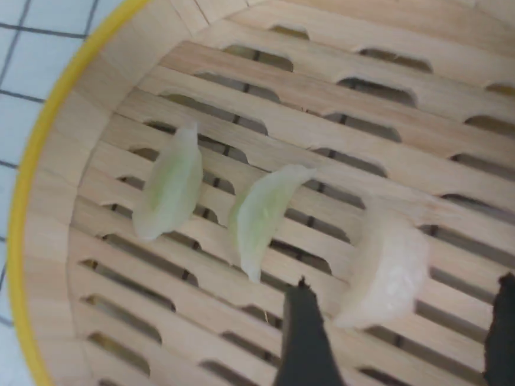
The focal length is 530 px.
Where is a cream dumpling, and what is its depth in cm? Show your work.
Position in the image: (388, 272)
Edge pixels: (371, 326), (404, 217)
Size in pixels = sqrt((404 - 371)**2 + (326 - 217)**2) = 114 px
Real size ~ 4.3 cm
Distance from the camera = focal length * real size / size in pixels = 530 * 4.3 / 114 = 20.0 cm
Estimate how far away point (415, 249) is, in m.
0.20
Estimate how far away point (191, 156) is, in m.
0.23
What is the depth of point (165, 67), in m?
0.26
